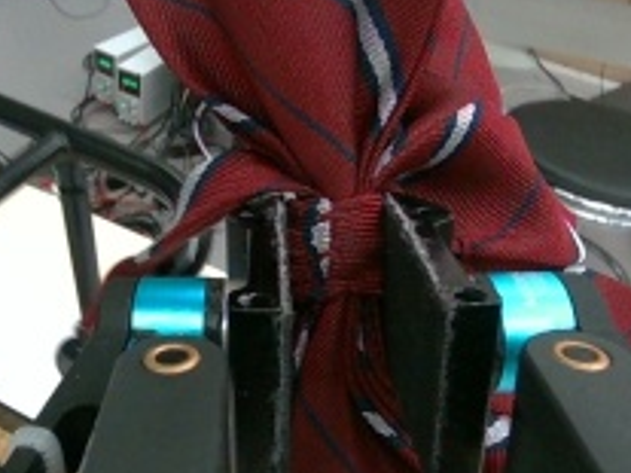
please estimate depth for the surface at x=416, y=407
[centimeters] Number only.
8.8
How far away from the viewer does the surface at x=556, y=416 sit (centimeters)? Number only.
6.4
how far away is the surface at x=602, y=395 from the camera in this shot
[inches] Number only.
2.6
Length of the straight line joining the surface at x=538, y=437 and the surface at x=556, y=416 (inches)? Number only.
0.2
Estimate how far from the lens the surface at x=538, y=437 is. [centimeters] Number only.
6.9
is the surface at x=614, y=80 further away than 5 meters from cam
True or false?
false
